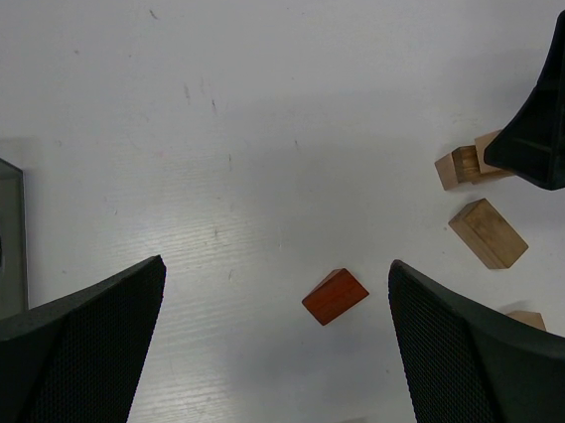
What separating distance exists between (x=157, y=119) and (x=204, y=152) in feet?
0.175

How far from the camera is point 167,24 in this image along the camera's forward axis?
0.378m

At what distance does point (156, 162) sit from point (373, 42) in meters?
0.245

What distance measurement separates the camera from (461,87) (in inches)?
15.44

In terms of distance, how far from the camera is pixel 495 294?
1.179 ft

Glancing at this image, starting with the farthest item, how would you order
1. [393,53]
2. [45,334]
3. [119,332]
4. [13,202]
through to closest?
[393,53]
[13,202]
[119,332]
[45,334]

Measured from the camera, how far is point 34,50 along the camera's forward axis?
0.364 metres

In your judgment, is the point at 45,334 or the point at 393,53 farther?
the point at 393,53

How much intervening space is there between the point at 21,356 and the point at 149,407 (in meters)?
0.291

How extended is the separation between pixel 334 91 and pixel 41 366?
35.1 cm

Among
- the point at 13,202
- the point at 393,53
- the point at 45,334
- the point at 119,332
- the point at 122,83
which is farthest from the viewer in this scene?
the point at 393,53

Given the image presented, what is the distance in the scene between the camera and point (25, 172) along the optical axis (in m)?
0.345

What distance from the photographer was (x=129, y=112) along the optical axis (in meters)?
0.361

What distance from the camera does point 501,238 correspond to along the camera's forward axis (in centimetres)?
33.8

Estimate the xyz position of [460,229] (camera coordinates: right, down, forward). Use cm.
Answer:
(16.5, 1.7, 35.7)

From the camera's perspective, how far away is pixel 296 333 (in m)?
0.340

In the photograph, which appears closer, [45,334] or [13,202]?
[45,334]

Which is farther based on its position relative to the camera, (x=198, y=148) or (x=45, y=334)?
(x=198, y=148)

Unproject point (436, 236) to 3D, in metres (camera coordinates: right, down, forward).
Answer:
(0.146, 0.024, 0.364)

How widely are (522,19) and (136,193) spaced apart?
43.7 cm

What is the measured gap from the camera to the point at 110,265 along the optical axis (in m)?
0.337

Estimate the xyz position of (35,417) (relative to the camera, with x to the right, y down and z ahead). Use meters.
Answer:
(-0.048, 0.040, 0.075)

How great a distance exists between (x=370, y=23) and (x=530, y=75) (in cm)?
17.7
